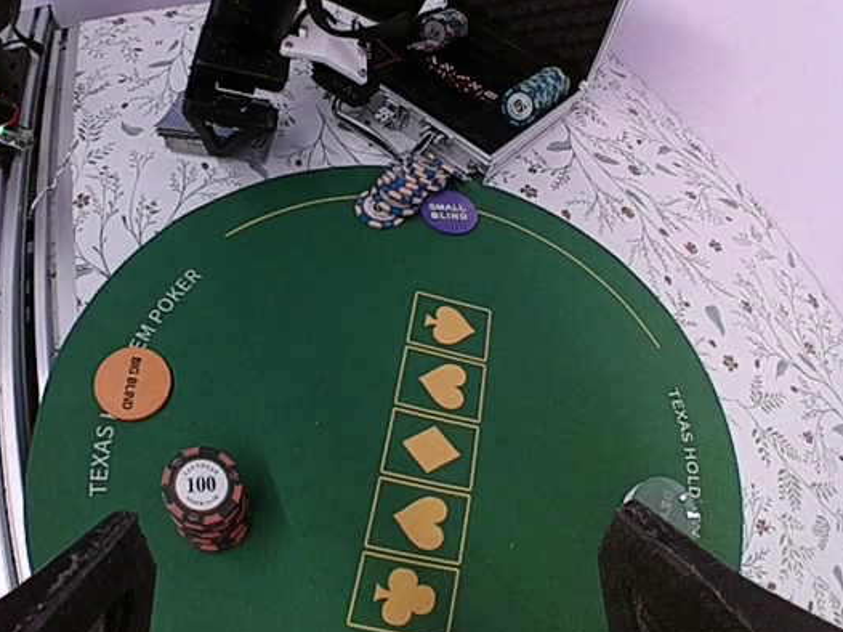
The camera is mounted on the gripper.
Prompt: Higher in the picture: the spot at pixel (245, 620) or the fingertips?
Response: the fingertips

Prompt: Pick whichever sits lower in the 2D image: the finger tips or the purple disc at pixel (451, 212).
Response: the finger tips

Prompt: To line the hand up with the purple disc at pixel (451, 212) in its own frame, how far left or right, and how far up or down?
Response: right 65 mm, down 57 mm

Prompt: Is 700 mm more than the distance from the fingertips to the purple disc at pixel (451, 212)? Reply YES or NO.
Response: YES

